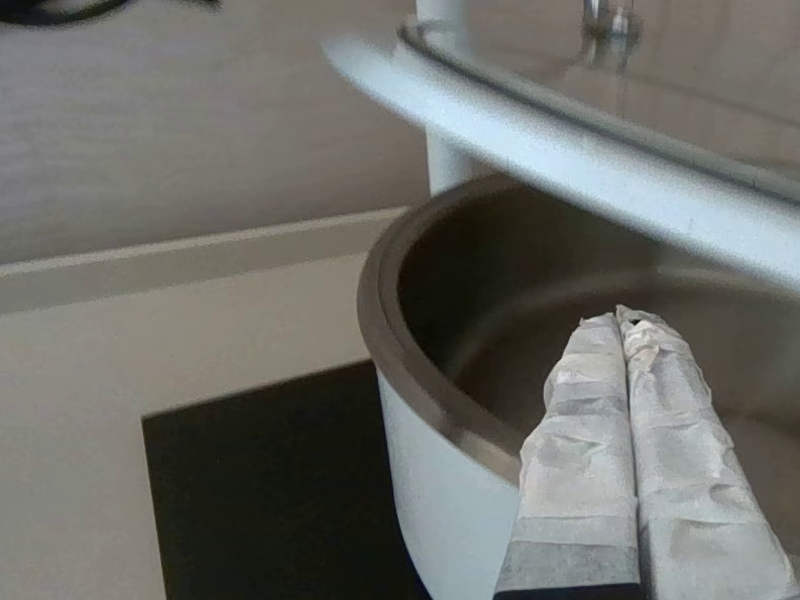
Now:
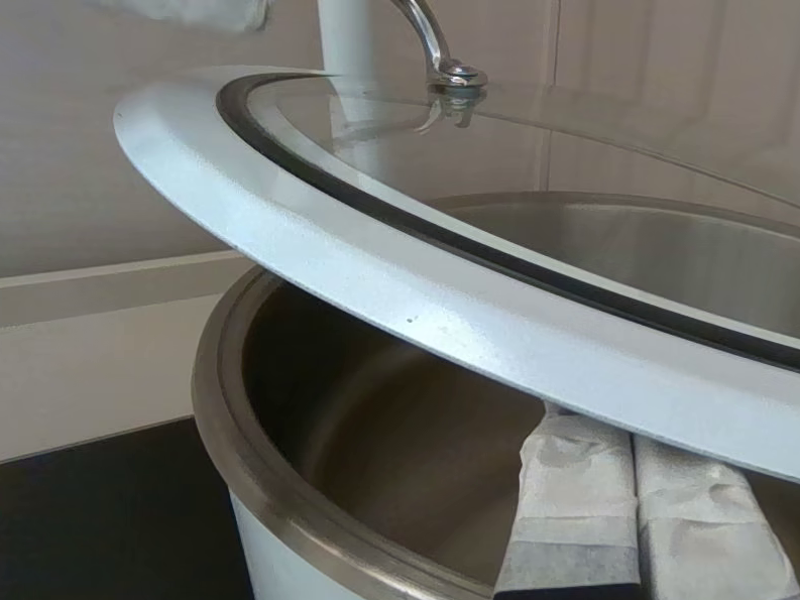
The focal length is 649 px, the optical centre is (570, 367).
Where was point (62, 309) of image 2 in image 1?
[176, 270]
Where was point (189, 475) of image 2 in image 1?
[317, 421]
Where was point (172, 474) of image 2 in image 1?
[301, 420]
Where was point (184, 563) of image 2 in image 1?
[327, 499]
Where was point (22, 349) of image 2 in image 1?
[146, 307]
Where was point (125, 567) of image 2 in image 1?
[275, 501]
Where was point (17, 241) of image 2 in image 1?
[133, 206]
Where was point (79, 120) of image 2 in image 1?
[187, 89]
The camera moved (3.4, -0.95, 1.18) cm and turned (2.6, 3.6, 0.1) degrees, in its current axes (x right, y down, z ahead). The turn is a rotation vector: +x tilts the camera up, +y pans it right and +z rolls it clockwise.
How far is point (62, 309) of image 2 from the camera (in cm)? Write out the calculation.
Match in image 1: (176, 270)
Lens distortion: too large to triangulate
Estimated depth ≈ 44.7 cm
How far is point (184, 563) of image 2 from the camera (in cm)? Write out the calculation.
Match in image 1: (327, 499)
Lens distortion: small
Without the rotation = (327, 499) rotated by (-2.6, -3.6, -0.1) degrees = (277, 534)
Disparity in x = 277 − 184 = 93 px
Pixels from centre = 277 − 570 = -293 px
Depth = (focal length × move right − pixels from centre × move ahead) ÷ disparity = (649 × 3.4 − (-293) × 1.18) ÷ 93 = (2206.6 − (-345.74)) ÷ 93 = 2552.34 ÷ 93 = 27.4 cm
